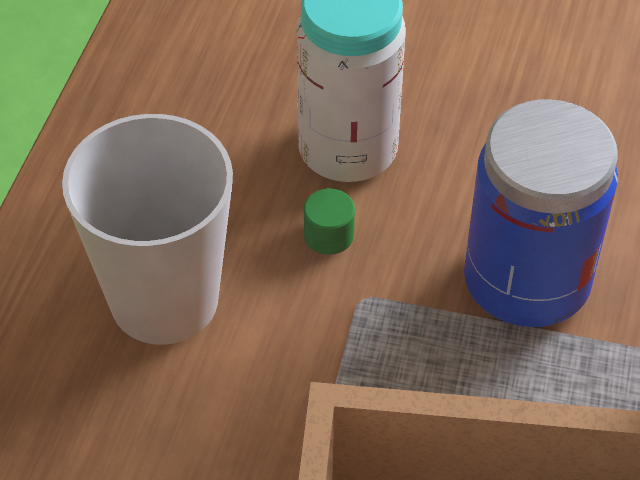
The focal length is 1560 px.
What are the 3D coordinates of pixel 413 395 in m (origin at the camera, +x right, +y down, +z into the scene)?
(0.042, 0.070, 0.700)

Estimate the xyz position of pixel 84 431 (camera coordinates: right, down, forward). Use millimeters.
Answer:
(-125, 101, 828)

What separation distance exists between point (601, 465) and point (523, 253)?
136 millimetres

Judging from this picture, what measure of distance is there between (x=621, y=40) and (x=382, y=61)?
0.731ft

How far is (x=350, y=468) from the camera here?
2.430 ft

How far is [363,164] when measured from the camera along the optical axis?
0.911 metres

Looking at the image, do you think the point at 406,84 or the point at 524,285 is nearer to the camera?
the point at 524,285

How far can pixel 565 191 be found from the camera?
77.3cm

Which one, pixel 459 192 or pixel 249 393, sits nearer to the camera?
pixel 249 393

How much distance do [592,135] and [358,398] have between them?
0.652 feet

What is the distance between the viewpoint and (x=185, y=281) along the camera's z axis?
2.648ft

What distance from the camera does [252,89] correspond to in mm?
974

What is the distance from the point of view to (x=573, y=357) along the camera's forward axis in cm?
85.4

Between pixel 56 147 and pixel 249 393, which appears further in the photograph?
pixel 56 147

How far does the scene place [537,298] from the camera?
0.837 meters

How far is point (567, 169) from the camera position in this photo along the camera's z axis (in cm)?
78.2

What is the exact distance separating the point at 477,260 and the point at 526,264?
0.037 metres
